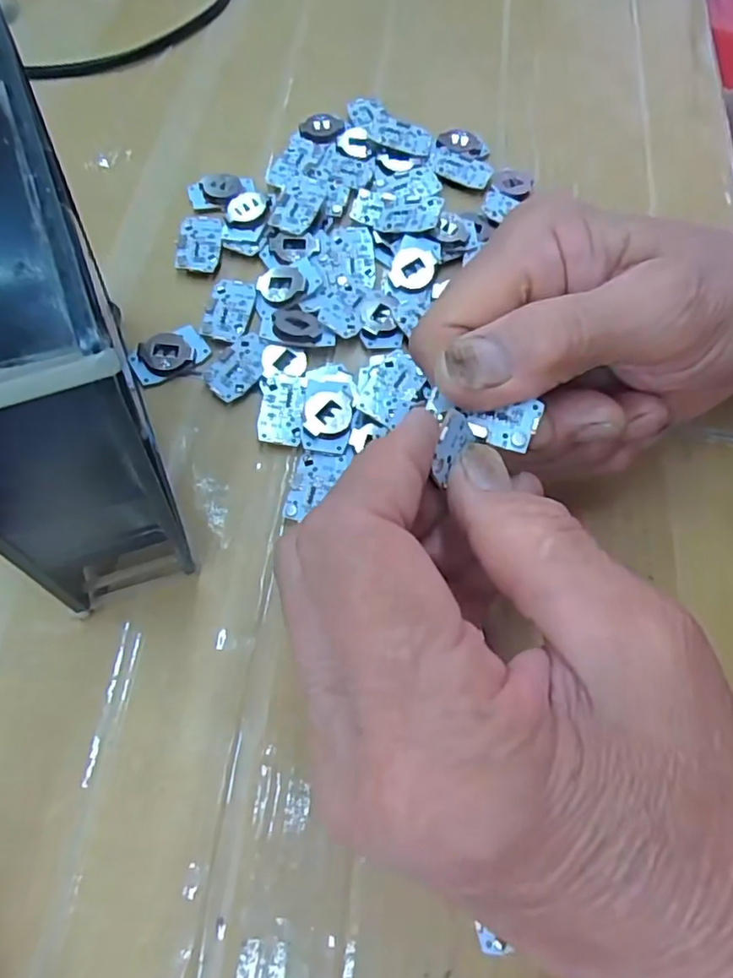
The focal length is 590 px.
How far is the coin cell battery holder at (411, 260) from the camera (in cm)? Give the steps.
Endpoints: (413, 236), (413, 292)
Actual size: about 2.3 cm
Apparent size = 292 - 236 = 56 px
Distance = focal length * actual size / apparent size = 590 * 2.3 / 56 = 24.2 cm
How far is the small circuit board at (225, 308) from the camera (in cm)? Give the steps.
Endpoints: (240, 281), (219, 342)
Actual size: about 2.6 cm
Apparent size = sqrt((240 - 219)^2 + (342 - 281)^2) = 65 px
Distance = focal length * actual size / apparent size = 590 * 2.6 / 65 = 23.6 cm
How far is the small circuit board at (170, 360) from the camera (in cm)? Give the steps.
Endpoints: (132, 371), (205, 340)
Actual size: about 3.1 cm
Apparent size = sqrt((205 - 132)^2 + (371 - 340)^2) = 79 px
Distance = focal length * actual size / apparent size = 590 * 3.1 / 79 = 23.2 cm
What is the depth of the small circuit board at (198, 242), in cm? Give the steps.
Endpoints: (198, 215), (198, 274)
Actual size: about 2.5 cm
Apparent size = 274 - 215 = 59 px
Distance = focal length * actual size / apparent size = 590 * 2.5 / 59 = 25.0 cm
